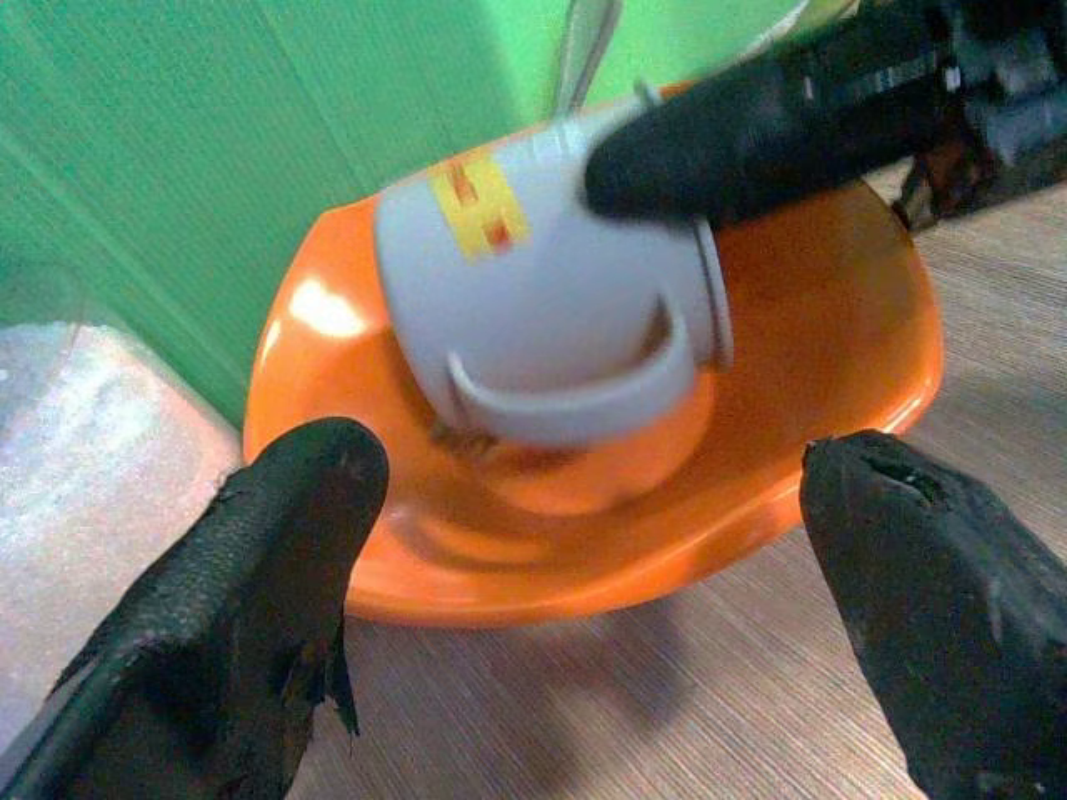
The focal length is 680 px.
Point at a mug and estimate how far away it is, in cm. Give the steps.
Location: (557, 325)
Endpoints: (400, 343), (711, 235)
Size in pixels = sqrt((711 - 400)**2 + (343 - 235)**2) = 329 px
True size ~ 7.8 cm
Distance = focal length * true size / size in pixels = 680 * 7.8 / 329 = 16.1 cm
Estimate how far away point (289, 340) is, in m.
0.232
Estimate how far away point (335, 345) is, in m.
0.240
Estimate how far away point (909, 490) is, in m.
0.075
